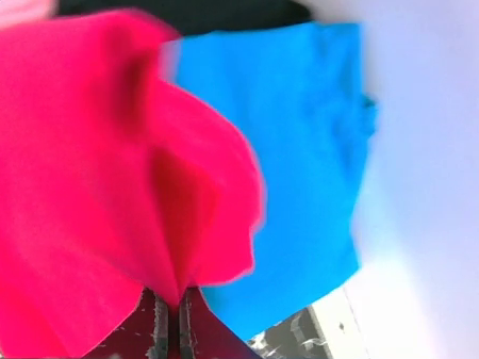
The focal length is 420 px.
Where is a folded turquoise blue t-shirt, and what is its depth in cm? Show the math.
Position in the image: (292, 153)
Edge pixels: (265, 31), (305, 306)
Size in the image = sqrt((305 - 265)^2 + (306 - 31)^2) = 278 px
Real size ≈ 20.3 cm
Distance = focal length * real size / size in the image = 420 * 20.3 / 278 = 30.7 cm
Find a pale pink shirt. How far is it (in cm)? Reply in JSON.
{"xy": [10, 4], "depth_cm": 28.7}
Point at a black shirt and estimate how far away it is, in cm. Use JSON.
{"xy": [185, 4], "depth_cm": 27.2}
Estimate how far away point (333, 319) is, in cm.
38.5
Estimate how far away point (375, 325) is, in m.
0.384
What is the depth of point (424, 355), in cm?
34.1
